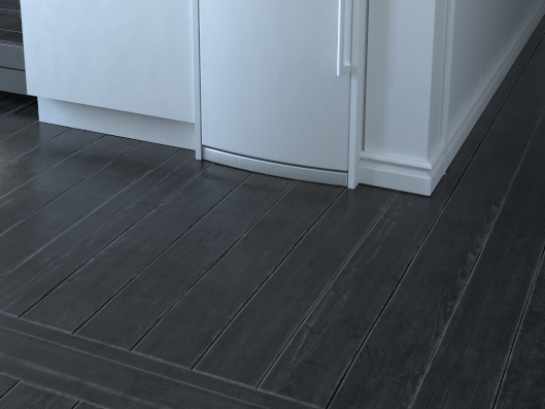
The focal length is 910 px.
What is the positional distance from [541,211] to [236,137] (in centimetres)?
107

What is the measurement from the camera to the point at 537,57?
4634mm

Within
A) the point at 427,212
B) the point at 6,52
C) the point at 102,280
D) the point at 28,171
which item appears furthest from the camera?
the point at 6,52

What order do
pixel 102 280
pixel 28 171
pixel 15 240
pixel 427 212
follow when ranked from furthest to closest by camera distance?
pixel 28 171 > pixel 427 212 > pixel 15 240 > pixel 102 280

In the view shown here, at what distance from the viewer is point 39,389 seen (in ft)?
7.30

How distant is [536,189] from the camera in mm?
3224

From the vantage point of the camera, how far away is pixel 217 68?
3.22 m

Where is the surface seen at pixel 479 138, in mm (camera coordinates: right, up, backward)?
(820, 262, -3633)

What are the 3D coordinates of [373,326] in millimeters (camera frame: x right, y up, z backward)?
(264, -311, -2487)

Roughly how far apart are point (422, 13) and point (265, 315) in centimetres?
112

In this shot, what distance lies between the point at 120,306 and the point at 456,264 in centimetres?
98

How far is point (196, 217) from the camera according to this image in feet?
9.87

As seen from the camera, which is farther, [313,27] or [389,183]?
[389,183]

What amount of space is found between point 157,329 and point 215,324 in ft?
0.50

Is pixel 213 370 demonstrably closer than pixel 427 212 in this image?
Yes

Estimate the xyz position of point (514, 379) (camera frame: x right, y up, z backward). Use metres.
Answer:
(0.57, -0.41, -2.28)

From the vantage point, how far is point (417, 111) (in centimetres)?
307

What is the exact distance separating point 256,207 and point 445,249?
0.64m

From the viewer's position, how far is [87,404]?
7.14ft

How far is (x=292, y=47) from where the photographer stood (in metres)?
3.06

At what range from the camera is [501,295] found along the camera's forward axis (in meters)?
2.61

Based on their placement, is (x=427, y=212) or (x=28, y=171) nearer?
(x=427, y=212)

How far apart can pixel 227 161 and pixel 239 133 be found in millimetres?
136
